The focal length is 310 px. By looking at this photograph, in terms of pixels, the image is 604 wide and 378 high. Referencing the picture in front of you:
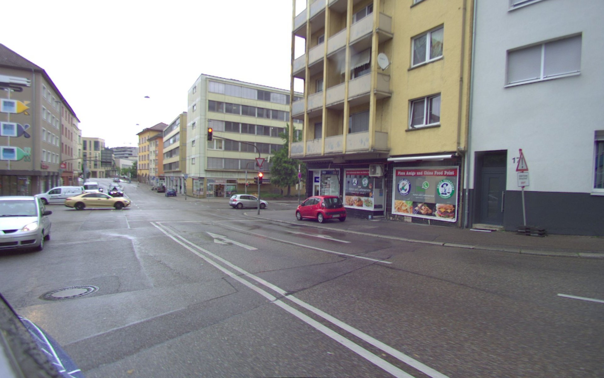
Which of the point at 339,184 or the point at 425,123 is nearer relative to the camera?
the point at 425,123

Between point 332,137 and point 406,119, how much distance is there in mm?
4680

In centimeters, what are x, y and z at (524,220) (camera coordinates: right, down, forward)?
(835, 118, 1153)

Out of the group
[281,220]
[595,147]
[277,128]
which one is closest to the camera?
[595,147]

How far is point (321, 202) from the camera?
17085 mm

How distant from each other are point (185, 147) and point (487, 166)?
198 ft

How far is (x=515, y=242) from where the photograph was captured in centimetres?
985

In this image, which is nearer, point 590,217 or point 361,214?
point 590,217

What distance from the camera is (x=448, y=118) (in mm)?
13597

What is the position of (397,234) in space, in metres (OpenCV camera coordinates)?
(3.93, 1.78, 12.38)

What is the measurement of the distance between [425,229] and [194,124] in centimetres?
4908

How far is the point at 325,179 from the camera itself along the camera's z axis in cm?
2265

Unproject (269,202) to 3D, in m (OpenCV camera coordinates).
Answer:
(-4.29, 2.21, 48.39)

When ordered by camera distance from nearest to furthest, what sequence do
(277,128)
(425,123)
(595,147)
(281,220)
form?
(595,147) → (425,123) → (281,220) → (277,128)

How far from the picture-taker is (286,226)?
683 inches

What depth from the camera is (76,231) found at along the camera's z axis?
13.5 metres

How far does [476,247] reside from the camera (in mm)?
9681

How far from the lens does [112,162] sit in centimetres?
7264

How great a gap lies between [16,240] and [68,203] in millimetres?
19329

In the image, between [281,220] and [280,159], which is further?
[280,159]

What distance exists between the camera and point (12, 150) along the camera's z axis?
38276 mm

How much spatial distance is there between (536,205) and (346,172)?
1043 centimetres

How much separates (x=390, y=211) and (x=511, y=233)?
6.24m
